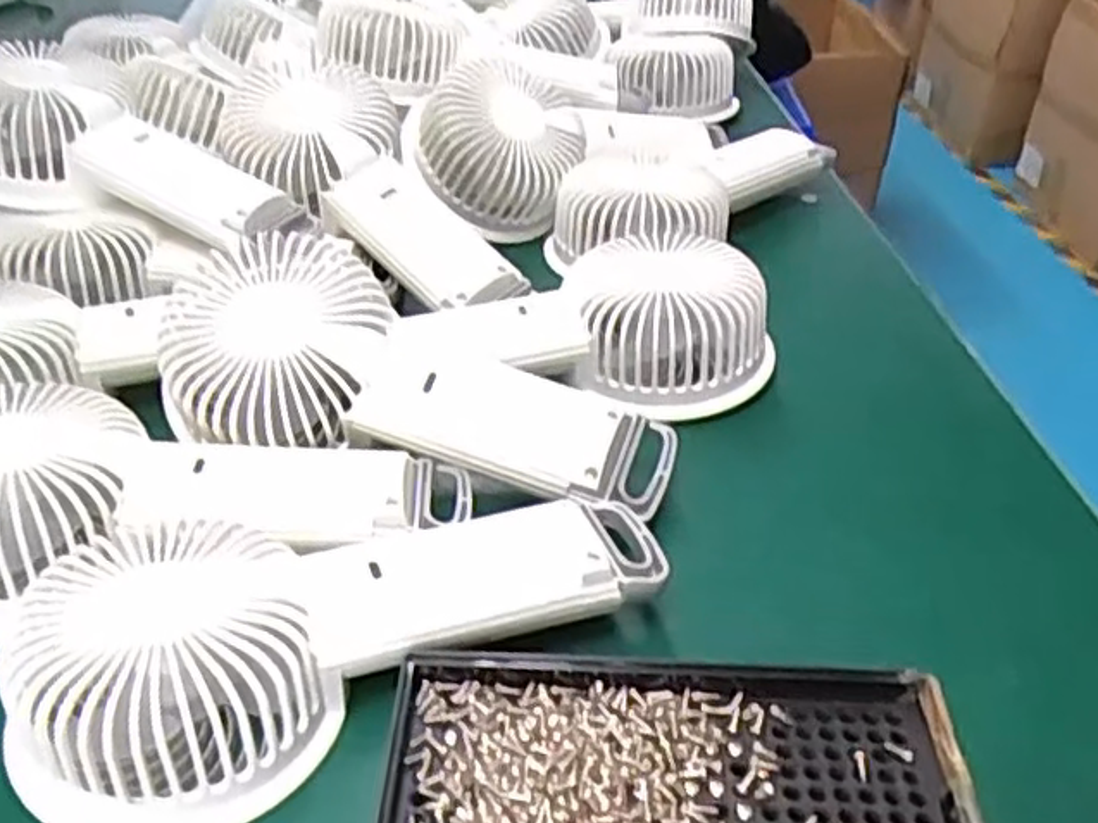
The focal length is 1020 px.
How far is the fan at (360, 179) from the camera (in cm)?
45.6
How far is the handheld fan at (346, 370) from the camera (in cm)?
35.0
